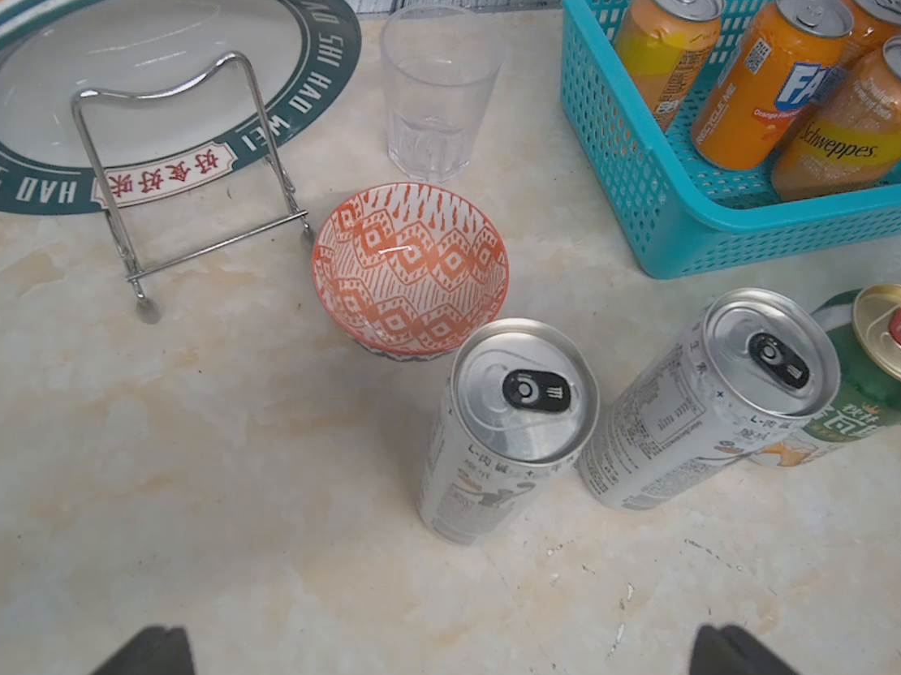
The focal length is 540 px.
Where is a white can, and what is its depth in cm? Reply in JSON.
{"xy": [744, 379], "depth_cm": 20.5}
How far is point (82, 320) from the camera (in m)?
0.337
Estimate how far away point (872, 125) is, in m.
0.364
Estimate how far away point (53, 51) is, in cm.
21.4
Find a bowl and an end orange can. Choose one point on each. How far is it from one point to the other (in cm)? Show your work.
Bowl: pixel (409, 251), depth: about 36.5 cm
End orange can: pixel (793, 41), depth: about 36.0 cm
Difference in the image plane: about 28.5 cm
Depth difference = 36.5 - 36.0 = 0.5 cm
Distance = sqrt(difference in the image plane^2 + depth difference^2) = sqrt(28.5^2 + 0.5^2) = 28.5 cm
